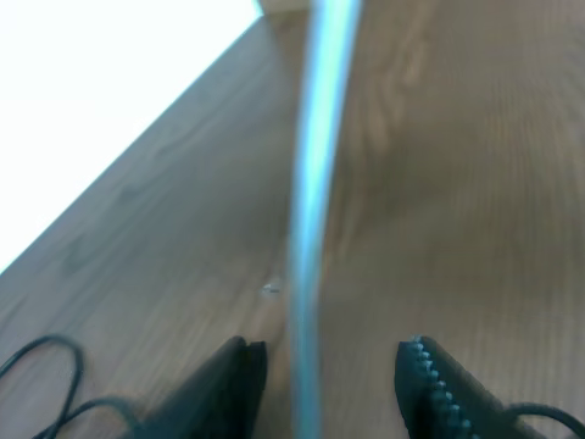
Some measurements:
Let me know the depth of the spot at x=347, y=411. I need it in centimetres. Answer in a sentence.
The distance between the lens and the spot at x=347, y=411 is 21.1 centimetres.
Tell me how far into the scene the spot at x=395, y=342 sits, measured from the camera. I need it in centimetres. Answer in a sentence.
In camera coordinates, the spot at x=395, y=342 has a depth of 22.7 centimetres.
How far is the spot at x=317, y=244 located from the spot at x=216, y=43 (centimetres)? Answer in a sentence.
The direct distance between the spot at x=317, y=244 and the spot at x=216, y=43 works out to 48.4 centimetres.
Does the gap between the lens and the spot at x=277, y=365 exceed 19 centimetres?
yes
